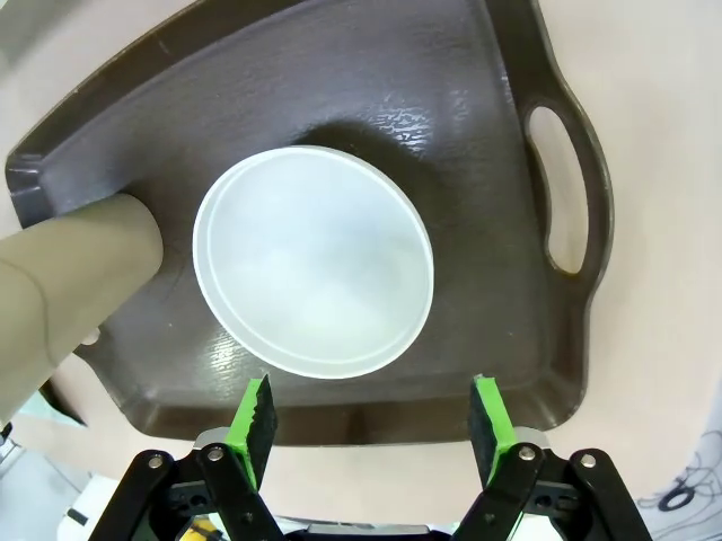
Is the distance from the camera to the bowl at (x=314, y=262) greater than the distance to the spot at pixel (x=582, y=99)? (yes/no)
Yes
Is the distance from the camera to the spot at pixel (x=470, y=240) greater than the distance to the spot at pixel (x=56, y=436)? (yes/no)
No
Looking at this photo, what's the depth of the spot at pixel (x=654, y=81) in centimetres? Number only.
15.3
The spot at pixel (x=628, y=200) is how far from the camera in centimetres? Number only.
18.5
